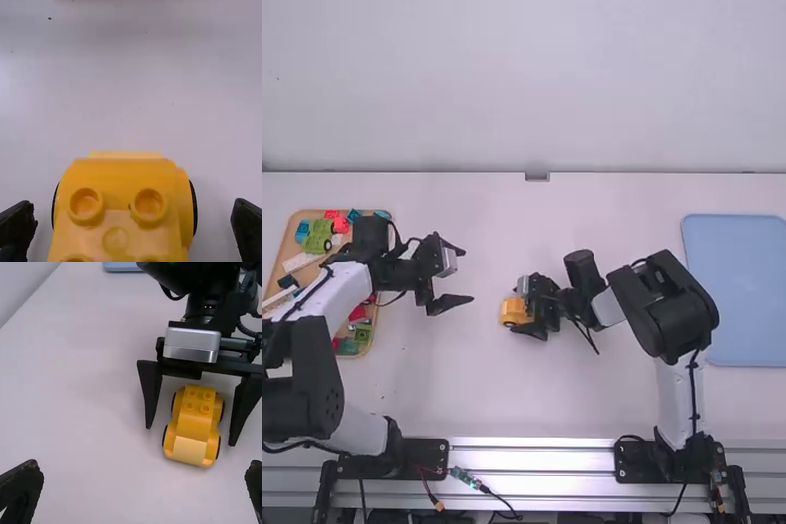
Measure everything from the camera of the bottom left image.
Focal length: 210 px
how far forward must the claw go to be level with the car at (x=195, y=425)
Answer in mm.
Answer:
approximately 107 mm
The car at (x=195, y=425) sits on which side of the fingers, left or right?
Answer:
right
